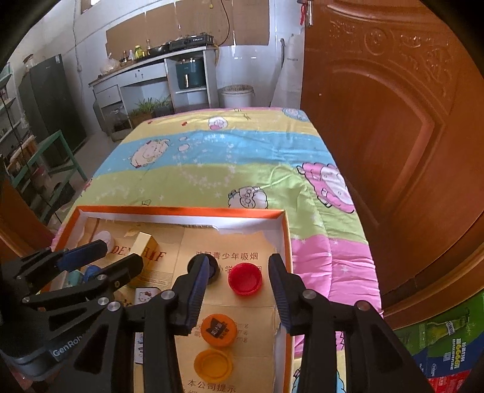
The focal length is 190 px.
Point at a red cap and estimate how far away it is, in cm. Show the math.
Pixel: (244, 276)
Edge pixels: (228, 278), (262, 278)
Apparent span = 262 - 228 = 34 px
Physical span: about 3.1 cm
Distance from the camera = focal length * physical span / apparent span = 190 * 3.1 / 34 = 17.3 cm
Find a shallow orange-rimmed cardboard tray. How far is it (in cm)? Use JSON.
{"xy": [234, 235], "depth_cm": 20.0}
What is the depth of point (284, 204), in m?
0.228
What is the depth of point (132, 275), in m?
0.125
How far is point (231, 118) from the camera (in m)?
0.403
